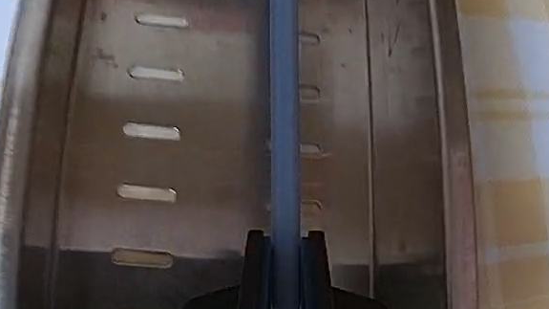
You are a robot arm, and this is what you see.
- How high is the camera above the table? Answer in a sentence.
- The camera is 14.6 cm above the table.
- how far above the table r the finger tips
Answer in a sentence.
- The tool tip's height over the table is 1.5 cm.
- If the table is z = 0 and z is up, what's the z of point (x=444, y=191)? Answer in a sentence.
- Relative to the table, the height of point (x=444, y=191) is 3.8 cm.
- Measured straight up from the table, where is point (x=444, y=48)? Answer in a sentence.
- Measured up from the table, point (x=444, y=48) is at 4.0 cm.
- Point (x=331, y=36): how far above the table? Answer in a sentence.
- Measured up from the table, point (x=331, y=36) is at 0.0 cm.
